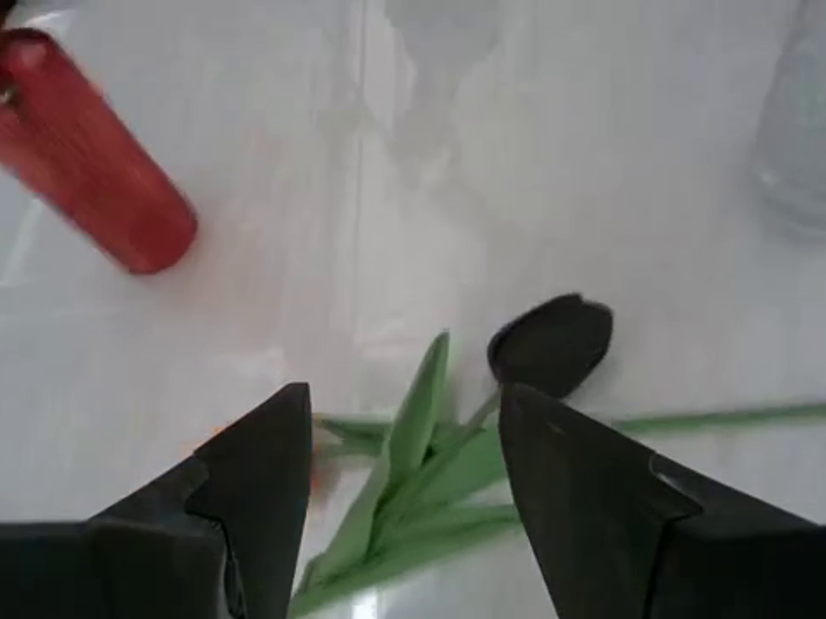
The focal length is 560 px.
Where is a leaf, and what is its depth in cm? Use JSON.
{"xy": [401, 456], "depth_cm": 20.9}
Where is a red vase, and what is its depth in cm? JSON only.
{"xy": [30, 105], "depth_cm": 21.1}
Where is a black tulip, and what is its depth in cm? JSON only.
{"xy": [546, 351], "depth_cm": 19.6}
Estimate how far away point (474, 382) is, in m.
0.229
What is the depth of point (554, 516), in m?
0.083
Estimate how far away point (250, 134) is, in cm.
33.3
